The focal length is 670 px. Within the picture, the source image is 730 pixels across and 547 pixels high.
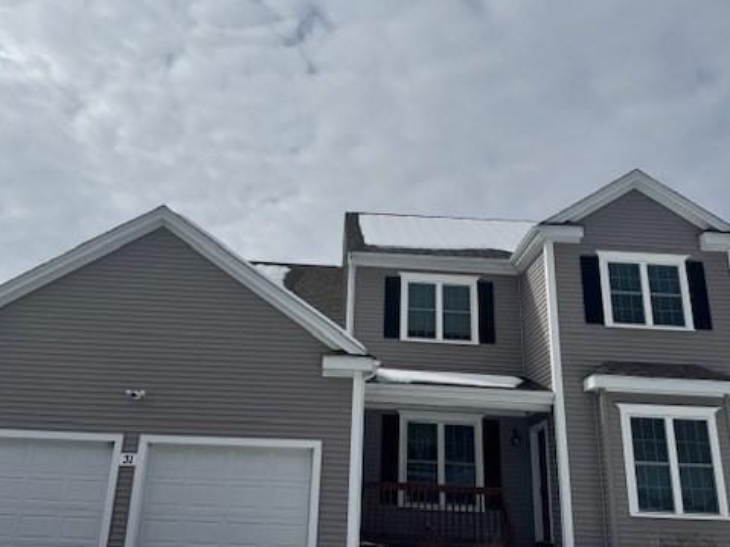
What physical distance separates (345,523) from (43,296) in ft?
21.0

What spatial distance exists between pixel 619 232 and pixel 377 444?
6.66 meters

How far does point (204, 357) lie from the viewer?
440 inches

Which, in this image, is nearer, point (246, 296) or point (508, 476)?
point (246, 296)

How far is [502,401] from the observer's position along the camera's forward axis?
41.5 feet

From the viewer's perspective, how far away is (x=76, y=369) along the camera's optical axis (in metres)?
11.0

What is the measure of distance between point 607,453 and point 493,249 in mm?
5586

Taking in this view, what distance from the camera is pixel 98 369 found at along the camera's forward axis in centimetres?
1104

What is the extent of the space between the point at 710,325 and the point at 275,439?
29.0 feet

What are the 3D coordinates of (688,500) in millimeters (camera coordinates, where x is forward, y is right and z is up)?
(11714, 5605, -3946)

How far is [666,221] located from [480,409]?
18.0ft

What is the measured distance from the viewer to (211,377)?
11.1 m

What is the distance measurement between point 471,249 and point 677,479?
6493mm

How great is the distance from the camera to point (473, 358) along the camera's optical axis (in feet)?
48.3

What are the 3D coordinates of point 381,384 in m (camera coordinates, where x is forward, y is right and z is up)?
(12.45, 0.31, -2.08)

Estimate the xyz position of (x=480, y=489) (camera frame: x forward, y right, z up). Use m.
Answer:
(12.25, 2.11, -3.96)

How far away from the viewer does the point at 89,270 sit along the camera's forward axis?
38.1ft

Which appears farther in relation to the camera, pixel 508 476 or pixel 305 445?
pixel 508 476

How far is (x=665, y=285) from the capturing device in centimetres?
1358

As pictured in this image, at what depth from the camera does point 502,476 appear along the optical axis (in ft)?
45.2
